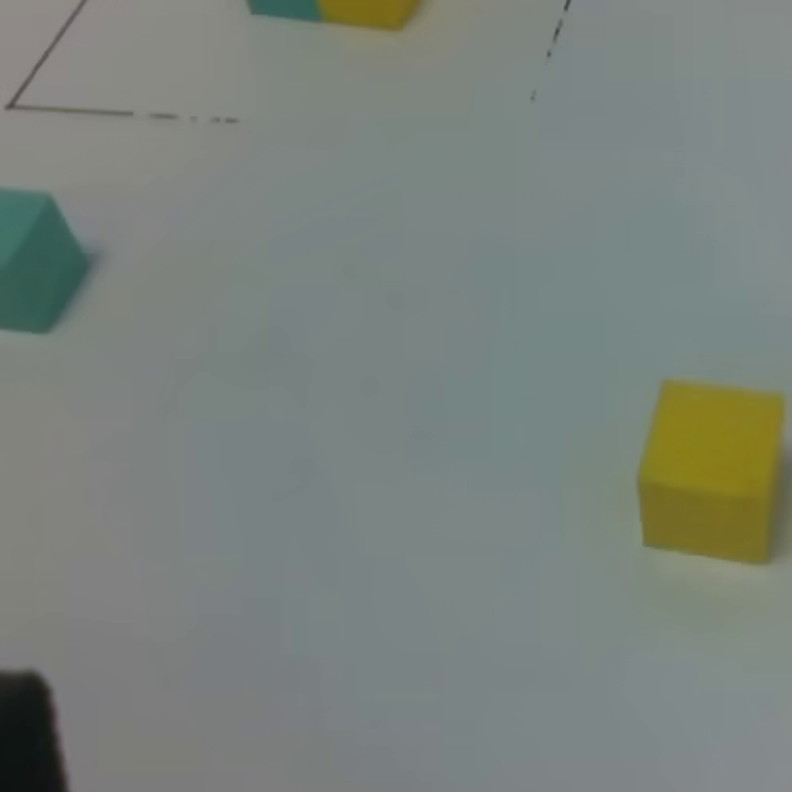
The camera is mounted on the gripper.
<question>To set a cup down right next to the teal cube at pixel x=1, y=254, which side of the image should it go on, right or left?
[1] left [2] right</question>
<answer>1</answer>
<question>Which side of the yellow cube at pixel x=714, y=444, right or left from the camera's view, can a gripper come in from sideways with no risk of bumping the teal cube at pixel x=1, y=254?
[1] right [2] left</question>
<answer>1</answer>
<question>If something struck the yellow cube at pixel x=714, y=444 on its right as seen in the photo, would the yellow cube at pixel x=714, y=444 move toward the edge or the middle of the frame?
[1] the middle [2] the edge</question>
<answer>1</answer>
